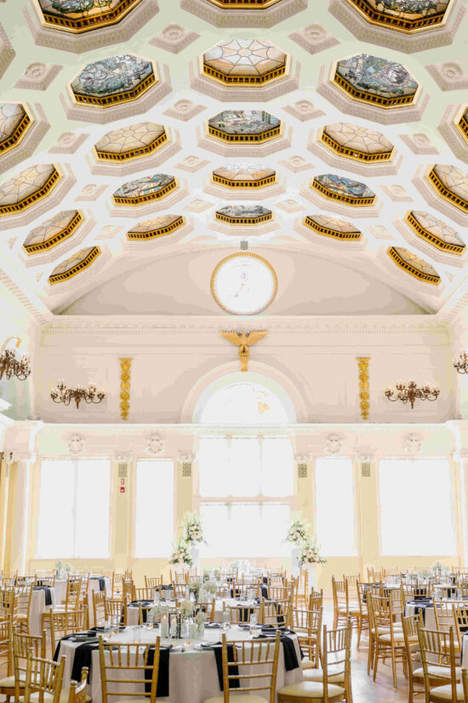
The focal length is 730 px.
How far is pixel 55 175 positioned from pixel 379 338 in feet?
31.4

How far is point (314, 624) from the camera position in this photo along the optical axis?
8351 mm

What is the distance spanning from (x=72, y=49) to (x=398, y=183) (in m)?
7.29

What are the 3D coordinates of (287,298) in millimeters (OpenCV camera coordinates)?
(1446, -1430, 19914)

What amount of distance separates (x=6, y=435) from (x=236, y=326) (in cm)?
654

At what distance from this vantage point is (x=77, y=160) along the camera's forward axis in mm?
13987

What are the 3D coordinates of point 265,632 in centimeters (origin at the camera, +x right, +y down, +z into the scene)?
(30, 275, 709)

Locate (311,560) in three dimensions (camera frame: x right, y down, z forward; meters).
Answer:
(1.84, 4.99, 17.32)

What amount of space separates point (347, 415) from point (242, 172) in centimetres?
689

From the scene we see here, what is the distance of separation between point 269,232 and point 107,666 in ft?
47.9

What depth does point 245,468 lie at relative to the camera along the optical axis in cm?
1973

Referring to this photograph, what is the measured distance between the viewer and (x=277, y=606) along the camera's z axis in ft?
31.8

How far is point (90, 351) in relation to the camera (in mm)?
19705

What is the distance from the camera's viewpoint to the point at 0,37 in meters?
9.92

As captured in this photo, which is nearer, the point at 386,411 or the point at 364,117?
the point at 364,117

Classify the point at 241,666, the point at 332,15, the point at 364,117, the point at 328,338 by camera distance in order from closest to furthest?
1. the point at 241,666
2. the point at 332,15
3. the point at 364,117
4. the point at 328,338

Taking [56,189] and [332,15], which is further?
[56,189]

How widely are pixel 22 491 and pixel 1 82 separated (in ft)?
35.7

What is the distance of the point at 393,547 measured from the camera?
744 inches

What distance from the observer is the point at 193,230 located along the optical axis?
62.9 ft

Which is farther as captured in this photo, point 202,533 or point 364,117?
point 202,533

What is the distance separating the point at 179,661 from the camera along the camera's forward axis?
6.13 metres

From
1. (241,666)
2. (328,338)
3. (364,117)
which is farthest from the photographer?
(328,338)
